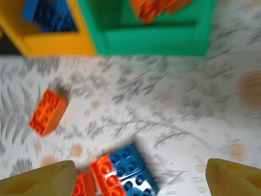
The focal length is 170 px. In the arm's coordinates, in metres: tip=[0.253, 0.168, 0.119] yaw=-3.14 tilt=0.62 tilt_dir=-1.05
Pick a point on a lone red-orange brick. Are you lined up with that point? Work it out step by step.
Lone red-orange brick: at (48, 112)
Where the gripper would land, going straight down: (171, 141)
Error right in the image ≈ -0.164 m
Error up in the image ≈ 0.038 m
Image right, in the arm's axes = (cos(yaw), sin(yaw)) = (cos(-3.14), sin(-3.14)) = (-1.000, -0.002)
Image up, in the arm's axes = (-sin(yaw), cos(yaw)) = (0.002, -1.000)
Move = error right × image right + error up × image up = -0.164 × (-1.000, -0.002) + 0.038 × (0.002, -1.000) = (0.164, -0.038) m
Target = tip + move = (0.253, 0.168) + (0.164, -0.038) = (0.417, 0.130) m
Length of the move = √(0.164² + (-0.038)²) = 0.168 m
Lined up (within 0.02 m)? 0.168 ≥ 0.02, so no
